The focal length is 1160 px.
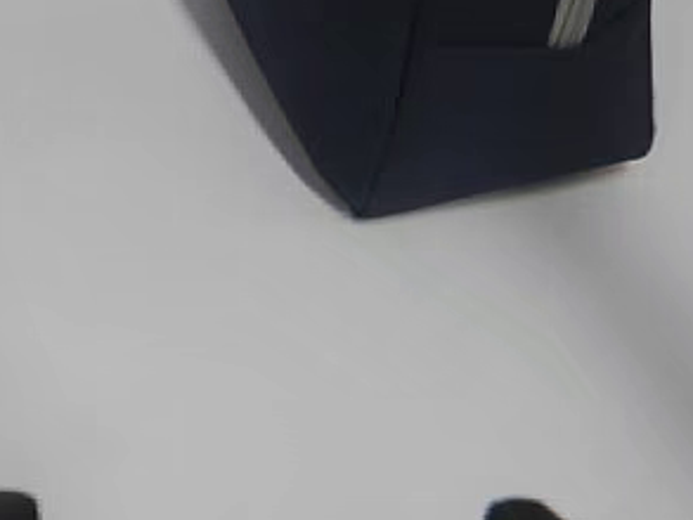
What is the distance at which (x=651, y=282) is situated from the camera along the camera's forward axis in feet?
1.635

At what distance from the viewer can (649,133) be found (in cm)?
53.0

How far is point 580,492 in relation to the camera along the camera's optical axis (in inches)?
16.74

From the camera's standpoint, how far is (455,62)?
45.4 centimetres

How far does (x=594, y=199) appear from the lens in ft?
1.733

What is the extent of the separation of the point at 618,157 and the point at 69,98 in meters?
0.249

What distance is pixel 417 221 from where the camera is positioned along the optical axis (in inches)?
20.00

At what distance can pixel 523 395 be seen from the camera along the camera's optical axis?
451 millimetres

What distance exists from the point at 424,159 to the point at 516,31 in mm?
68

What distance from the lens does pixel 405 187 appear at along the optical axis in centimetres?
49.7

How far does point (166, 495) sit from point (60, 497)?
3.7cm

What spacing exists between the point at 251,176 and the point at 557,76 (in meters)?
0.135

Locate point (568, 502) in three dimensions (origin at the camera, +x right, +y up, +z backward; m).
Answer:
(0.079, -0.087, -0.421)

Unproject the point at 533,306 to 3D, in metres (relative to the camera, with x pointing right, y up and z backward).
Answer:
(0.076, -0.019, -0.483)

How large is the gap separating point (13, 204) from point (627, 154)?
0.882 ft

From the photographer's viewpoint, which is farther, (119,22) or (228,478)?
(119,22)

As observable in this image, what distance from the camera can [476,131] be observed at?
48.6 centimetres

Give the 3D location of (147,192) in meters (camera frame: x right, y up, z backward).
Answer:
(-0.086, 0.029, -0.500)

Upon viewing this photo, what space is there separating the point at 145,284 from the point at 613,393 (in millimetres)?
189
